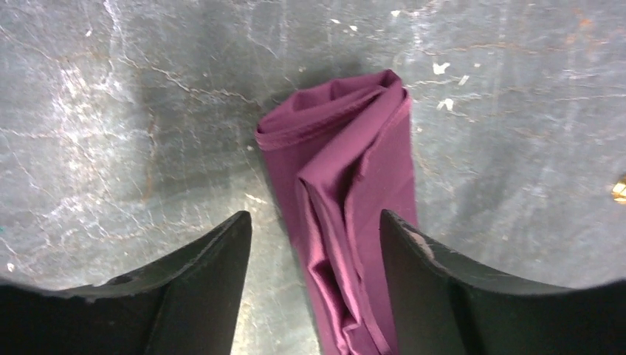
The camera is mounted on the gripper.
point-to-point distance pixel (x=86, y=209)–pixel (x=571, y=141) (cm): 36.1
pixel (x=483, y=225) depth from viewpoint (cm): 27.0
pixel (x=518, y=73) depth (from camera) (cm): 22.3
